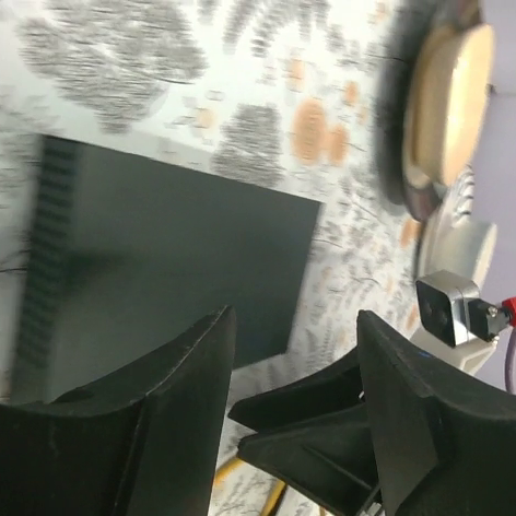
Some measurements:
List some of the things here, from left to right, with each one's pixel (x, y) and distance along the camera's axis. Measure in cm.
dark green notebook: [128, 251]; 16.1 cm
beige bowl: [447, 104]; 35.9 cm

